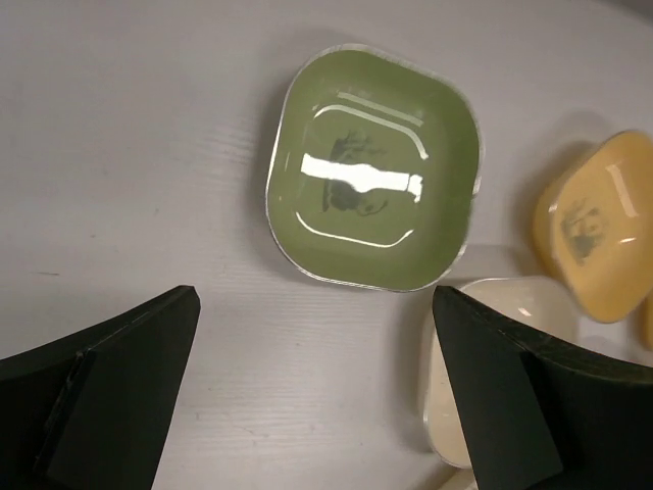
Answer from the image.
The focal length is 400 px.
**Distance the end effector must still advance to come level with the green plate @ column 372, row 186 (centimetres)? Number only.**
13.9

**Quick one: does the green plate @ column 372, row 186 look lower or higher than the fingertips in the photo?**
Higher

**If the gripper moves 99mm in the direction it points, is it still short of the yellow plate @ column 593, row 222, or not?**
Yes

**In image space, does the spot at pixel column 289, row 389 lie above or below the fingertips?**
Below

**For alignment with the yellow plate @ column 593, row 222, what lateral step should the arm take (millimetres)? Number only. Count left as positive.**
-256

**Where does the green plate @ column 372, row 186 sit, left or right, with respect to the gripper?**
right

